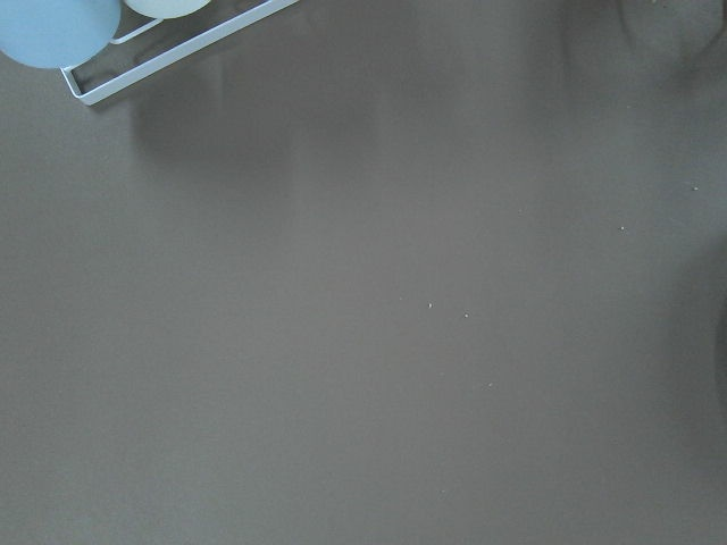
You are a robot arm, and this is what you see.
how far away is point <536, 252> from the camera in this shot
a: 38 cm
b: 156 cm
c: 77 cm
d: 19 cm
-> a: 38 cm
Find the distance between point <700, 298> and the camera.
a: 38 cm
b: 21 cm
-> a: 38 cm
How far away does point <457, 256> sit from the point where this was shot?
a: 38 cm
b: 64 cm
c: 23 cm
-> a: 38 cm
